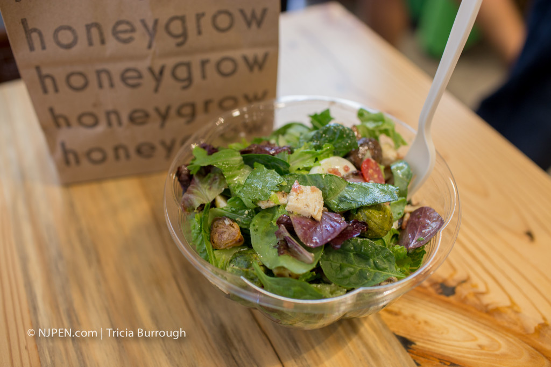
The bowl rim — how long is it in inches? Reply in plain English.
Approximately 7.2 inches.
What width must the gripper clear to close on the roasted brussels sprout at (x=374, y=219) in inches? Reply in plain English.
I'd put it at 1.1 inches.
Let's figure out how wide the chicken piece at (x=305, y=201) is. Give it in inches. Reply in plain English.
Approximately 0.9 inches.
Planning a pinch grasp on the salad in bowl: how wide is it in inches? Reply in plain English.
roughly 7.5 inches
